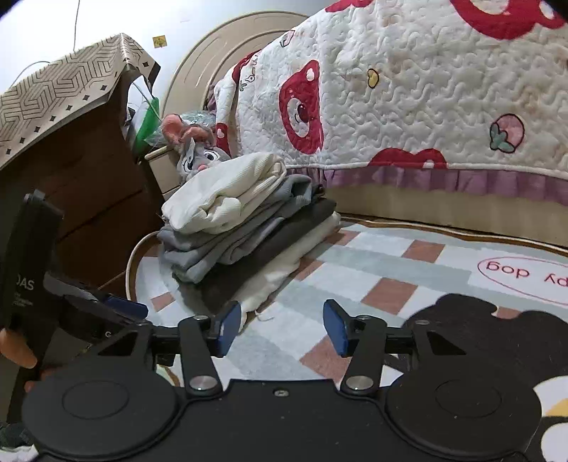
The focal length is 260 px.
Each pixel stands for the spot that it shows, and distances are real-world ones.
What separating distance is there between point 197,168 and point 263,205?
1.495ft

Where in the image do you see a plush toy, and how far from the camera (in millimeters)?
(199, 153), 845 millimeters

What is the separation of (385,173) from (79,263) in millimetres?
838

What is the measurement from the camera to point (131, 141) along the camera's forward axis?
31.73 inches

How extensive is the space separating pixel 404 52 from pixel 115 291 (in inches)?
36.39

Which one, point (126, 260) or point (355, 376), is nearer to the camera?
point (355, 376)

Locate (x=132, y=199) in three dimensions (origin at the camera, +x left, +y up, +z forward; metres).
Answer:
(0.429, 0.137, 0.679)

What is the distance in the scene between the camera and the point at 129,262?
0.625 meters

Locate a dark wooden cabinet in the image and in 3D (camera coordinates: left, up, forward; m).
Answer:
[89,199], at (0.536, 0.132, 0.596)

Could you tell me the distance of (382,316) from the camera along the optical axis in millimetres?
344

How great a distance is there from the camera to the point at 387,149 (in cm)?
49.9

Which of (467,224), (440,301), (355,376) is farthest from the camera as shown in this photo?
(467,224)

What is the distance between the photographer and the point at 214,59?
114.9 centimetres

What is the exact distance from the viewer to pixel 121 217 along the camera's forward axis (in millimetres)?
666

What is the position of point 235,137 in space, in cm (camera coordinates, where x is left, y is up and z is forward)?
(16.6, 40.4, 91.8)

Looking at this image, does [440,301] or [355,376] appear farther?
[440,301]

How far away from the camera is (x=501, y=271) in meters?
0.307

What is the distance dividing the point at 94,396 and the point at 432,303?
38.5cm

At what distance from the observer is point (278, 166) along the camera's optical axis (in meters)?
0.490

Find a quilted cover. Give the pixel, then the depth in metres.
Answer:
(426, 89), 0.365 metres
